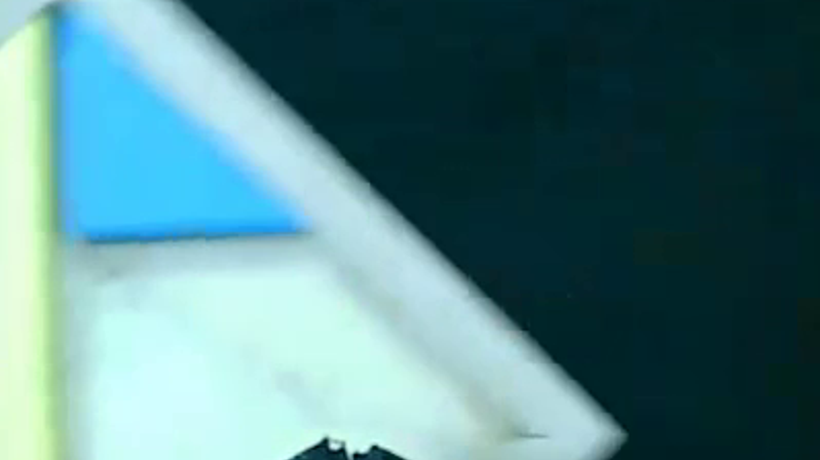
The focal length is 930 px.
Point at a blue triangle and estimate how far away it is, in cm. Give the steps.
Location: (138, 148)
Opposite edges: (75, 233), (188, 114)
Size in the image = sqrt((188 - 75)^2 + (233 - 114)^2) = 164 px
Actual size: about 2.5 cm
Depth = focal length * actual size / size in the image = 930 * 2.5 / 164 = 14.2 cm
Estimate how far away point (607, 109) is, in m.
0.156
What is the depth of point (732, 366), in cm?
16.1
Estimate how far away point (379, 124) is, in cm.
15.1
